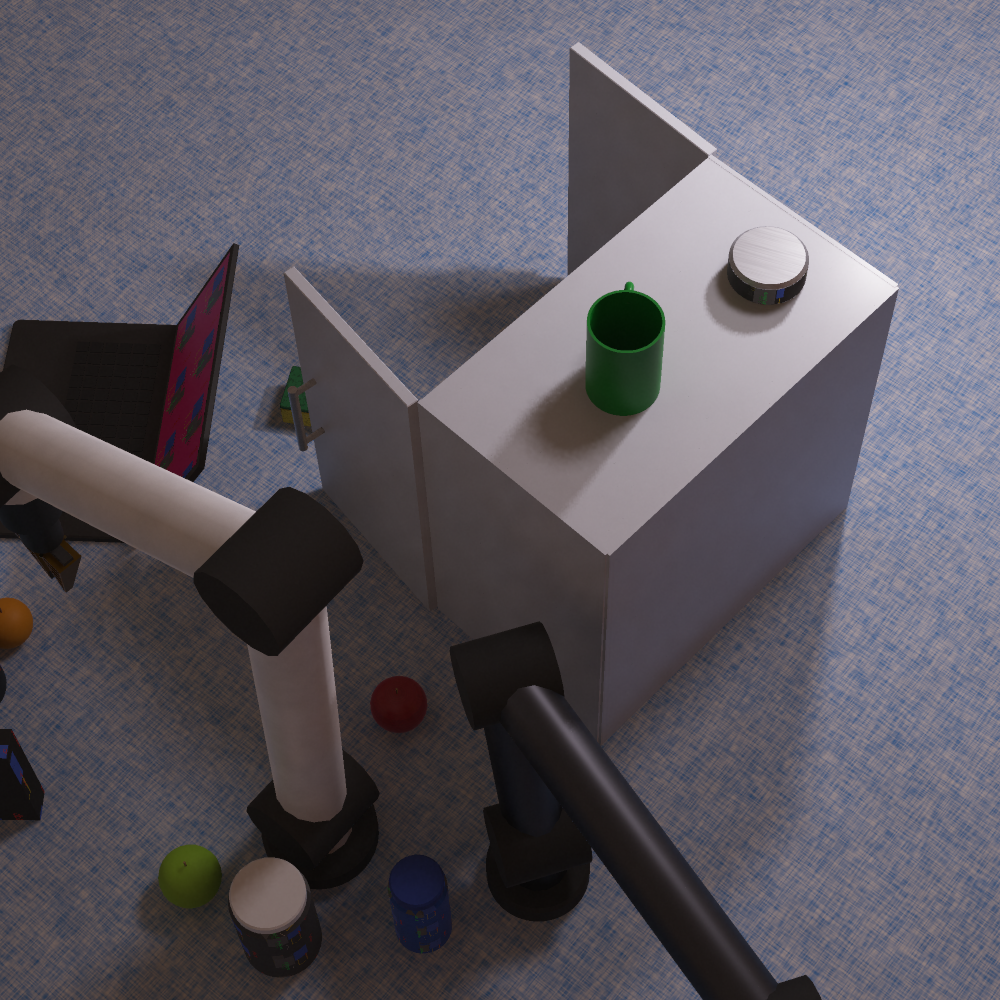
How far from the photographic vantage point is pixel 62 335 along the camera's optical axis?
2.72 meters

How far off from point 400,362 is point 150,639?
50.3 cm

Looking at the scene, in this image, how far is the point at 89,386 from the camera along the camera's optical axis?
2674 millimetres

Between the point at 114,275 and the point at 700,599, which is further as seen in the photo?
the point at 114,275

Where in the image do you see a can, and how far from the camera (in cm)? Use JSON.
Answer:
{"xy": [767, 265], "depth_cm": 216.2}

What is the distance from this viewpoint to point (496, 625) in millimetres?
2390

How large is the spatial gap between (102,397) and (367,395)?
58.7cm

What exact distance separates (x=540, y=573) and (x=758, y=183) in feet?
2.95

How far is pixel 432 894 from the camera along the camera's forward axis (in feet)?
7.09

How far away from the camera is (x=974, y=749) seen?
7.851ft

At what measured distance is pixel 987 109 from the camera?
2906mm

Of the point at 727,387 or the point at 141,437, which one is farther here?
the point at 141,437

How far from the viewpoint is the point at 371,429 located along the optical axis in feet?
7.45

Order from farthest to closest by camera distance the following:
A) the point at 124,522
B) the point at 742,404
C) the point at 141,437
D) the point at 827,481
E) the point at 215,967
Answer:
the point at 141,437
the point at 827,481
the point at 215,967
the point at 742,404
the point at 124,522

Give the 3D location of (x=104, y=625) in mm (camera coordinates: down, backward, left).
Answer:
(153, -2504, 484)

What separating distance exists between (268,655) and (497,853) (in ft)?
1.75

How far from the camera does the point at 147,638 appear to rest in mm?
2493

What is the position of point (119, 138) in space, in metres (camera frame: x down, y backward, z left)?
(-0.514, -2.913, 0.541)
